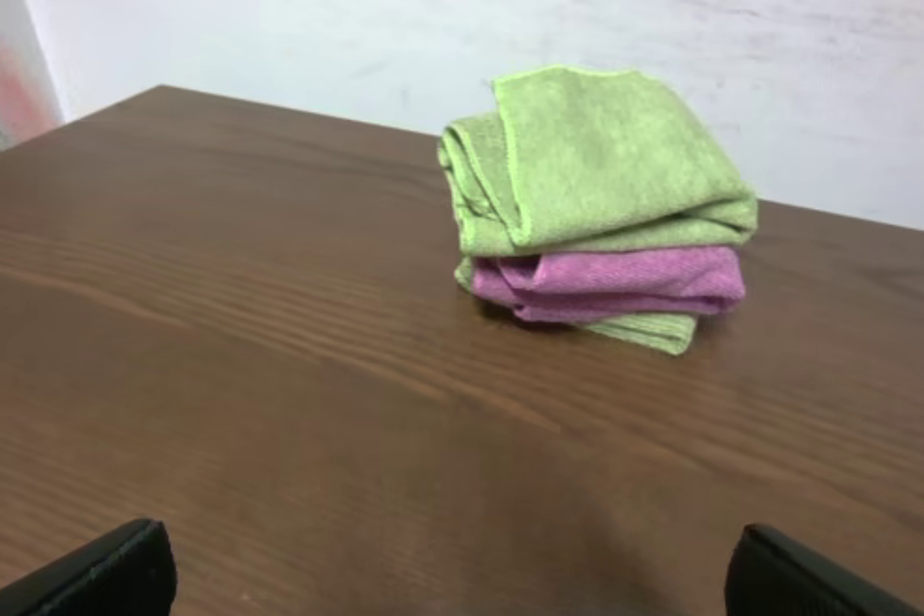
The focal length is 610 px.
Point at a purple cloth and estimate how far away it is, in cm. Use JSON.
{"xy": [559, 287], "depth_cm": 32.1}
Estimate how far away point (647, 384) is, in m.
0.350
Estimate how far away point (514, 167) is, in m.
0.323
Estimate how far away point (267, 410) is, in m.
0.316
